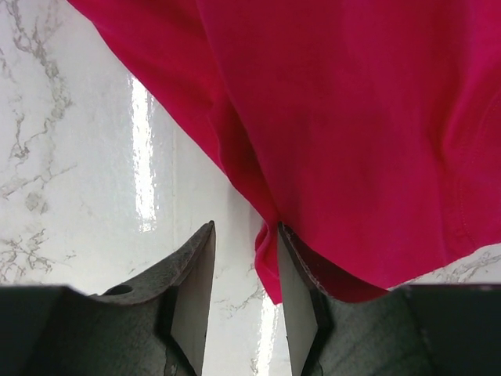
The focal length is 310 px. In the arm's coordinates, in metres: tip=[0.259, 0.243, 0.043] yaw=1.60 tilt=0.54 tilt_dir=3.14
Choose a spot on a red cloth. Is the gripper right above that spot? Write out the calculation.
Red cloth: at (348, 113)
Spot straight below the gripper: (244, 206)
Offset right in the image: about 0.050 m
Offset up in the image: about 0.055 m
Image right, in the arm's axes = (cos(yaw), sin(yaw)) = (cos(1.60), sin(1.60)) = (-0.029, 1.000)
Image up, in the arm's axes = (-sin(yaw), cos(yaw)) = (-1.000, -0.029)
Move = offset right * image right + offset up * image up = 0.050 * (-0.029, 1.000) + 0.055 * (-1.000, -0.029) = (-0.056, 0.048) m
New position = tip + move = (0.259, 0.243) + (-0.056, 0.048) = (0.203, 0.291) m
Distance to move = sqrt((-0.056)^2 + 0.048^2) = 0.074 m
Lined up (within 0.02 m)? 0.074 >= 0.02, so no
